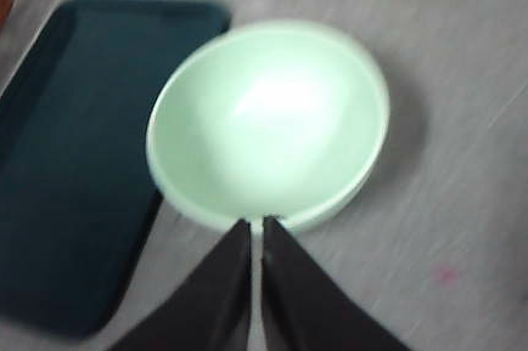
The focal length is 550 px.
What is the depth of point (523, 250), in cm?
28.9
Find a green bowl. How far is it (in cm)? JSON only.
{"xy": [270, 118], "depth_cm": 37.9}
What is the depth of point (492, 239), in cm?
29.6
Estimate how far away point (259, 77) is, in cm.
37.2
